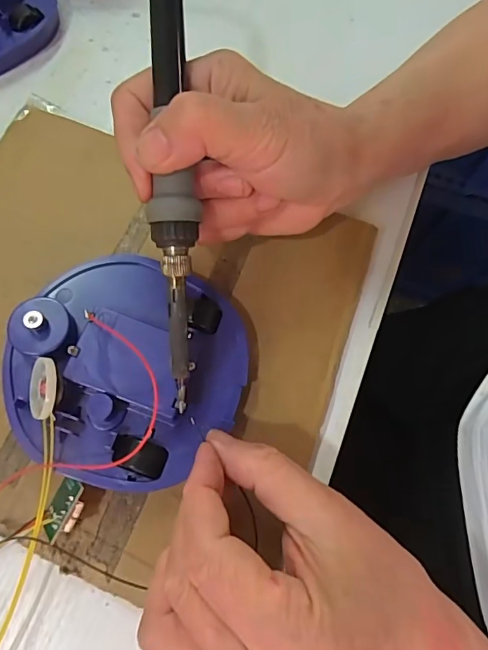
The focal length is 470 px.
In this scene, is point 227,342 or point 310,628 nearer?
point 310,628

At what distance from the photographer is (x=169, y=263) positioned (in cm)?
19.0

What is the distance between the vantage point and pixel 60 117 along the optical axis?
0.277 metres

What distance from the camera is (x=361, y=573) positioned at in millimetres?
170

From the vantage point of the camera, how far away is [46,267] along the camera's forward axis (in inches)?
9.83

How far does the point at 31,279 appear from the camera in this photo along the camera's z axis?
246 millimetres

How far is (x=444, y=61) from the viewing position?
9.62 inches

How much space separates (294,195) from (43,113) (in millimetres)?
176

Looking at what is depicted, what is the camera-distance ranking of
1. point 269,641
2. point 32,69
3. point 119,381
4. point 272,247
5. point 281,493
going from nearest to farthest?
point 269,641 → point 281,493 → point 119,381 → point 272,247 → point 32,69

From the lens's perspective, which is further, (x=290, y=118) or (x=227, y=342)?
(x=227, y=342)

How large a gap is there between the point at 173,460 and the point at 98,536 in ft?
0.156

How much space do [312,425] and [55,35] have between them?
30.1cm

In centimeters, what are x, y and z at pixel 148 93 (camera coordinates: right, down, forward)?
(-4.0, -9.6, 18.9)

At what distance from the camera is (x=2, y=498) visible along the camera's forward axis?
0.693 ft

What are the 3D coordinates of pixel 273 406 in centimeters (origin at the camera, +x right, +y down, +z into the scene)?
(1.4, 3.9, 23.7)

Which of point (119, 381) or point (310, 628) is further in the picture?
point (119, 381)

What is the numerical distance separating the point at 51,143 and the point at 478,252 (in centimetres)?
76.8

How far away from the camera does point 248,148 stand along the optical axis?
6.98 inches

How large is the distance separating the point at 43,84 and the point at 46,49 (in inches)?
1.20

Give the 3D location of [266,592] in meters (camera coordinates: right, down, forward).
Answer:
(0.006, 0.082, 0.150)

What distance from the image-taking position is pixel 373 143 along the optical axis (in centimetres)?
21.3

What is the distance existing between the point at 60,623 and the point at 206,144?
20.8 centimetres

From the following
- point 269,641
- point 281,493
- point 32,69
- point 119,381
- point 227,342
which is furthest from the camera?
point 32,69
